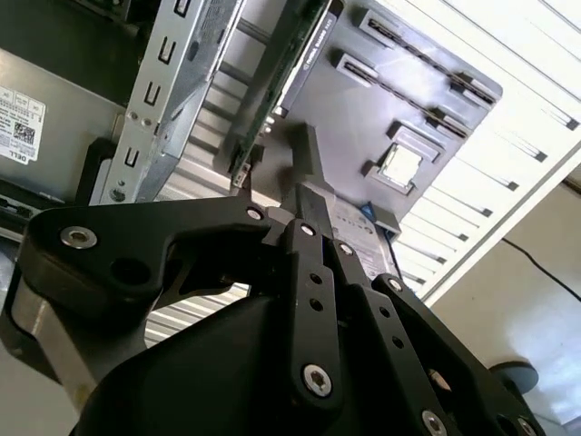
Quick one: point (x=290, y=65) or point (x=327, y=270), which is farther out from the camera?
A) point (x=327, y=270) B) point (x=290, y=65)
B
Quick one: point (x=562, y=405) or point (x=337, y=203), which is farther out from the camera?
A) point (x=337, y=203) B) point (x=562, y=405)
B
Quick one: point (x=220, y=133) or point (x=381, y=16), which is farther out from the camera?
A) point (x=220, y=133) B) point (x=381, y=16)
A
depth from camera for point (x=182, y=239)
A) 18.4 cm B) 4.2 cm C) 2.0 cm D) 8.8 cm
D
